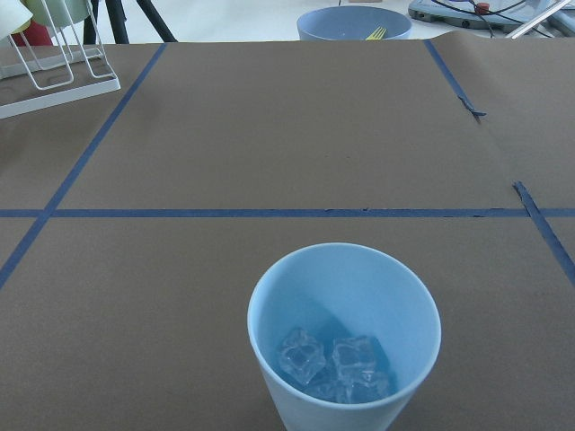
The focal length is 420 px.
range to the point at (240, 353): 250 mm.
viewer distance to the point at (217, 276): 296 mm.
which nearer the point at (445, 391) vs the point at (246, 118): The point at (445, 391).
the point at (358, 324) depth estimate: 218 mm.
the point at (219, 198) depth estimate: 360 mm.
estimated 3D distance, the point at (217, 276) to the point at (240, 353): 64 mm.
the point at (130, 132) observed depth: 447 mm.
